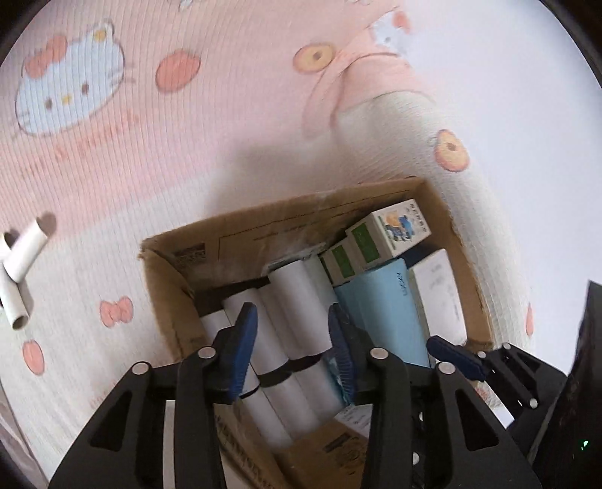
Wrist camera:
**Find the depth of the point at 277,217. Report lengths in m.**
0.168 m

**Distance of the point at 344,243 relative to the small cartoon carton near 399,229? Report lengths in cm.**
7.3 cm

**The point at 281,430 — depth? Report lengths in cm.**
21.8 cm

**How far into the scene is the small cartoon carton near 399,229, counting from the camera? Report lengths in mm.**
237 mm

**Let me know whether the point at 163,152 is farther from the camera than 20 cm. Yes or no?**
yes

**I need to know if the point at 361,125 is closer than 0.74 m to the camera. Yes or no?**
yes

